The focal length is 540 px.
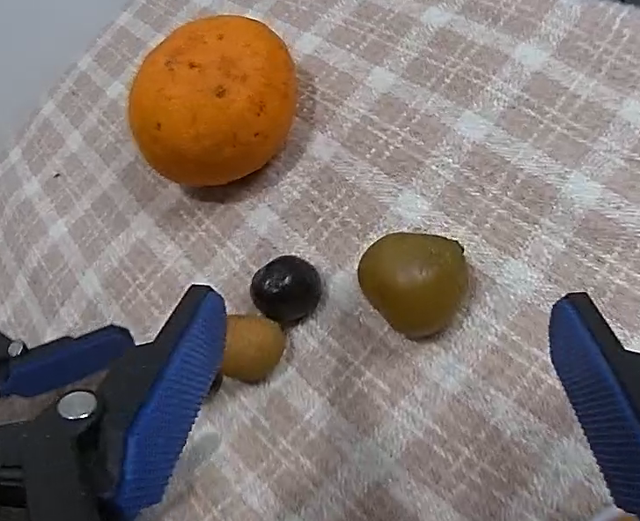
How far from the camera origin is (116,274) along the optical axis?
0.788 feet

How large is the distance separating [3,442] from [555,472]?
0.144 metres

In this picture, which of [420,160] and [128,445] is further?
[420,160]

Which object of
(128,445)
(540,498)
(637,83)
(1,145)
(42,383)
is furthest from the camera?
(1,145)

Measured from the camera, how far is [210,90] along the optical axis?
189mm

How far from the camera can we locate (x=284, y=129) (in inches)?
8.32

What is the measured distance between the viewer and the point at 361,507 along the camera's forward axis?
0.167 meters

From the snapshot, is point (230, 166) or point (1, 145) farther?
point (1, 145)

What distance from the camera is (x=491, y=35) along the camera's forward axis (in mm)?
199

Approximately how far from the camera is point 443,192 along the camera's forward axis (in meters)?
0.190

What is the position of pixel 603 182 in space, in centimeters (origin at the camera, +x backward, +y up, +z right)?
(-16.6, 2.4, 9.6)

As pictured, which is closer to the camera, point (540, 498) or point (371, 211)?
point (540, 498)

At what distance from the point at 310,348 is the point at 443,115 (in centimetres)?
10.0

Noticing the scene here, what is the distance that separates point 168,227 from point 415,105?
121 mm

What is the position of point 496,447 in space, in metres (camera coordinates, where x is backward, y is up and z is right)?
(-0.156, -0.060, 0.052)

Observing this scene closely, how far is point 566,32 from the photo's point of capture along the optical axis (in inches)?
7.37

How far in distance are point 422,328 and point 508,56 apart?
0.113 metres

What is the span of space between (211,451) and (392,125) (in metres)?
0.145

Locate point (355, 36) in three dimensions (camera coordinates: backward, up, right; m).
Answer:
(-0.233, 0.102, 0.015)

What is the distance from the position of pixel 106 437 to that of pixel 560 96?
7.23 inches

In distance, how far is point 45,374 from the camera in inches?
7.45

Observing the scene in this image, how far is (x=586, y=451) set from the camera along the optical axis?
0.143 meters

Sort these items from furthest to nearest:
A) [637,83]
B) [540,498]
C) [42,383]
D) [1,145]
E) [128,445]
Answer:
[1,145]
[42,383]
[637,83]
[540,498]
[128,445]
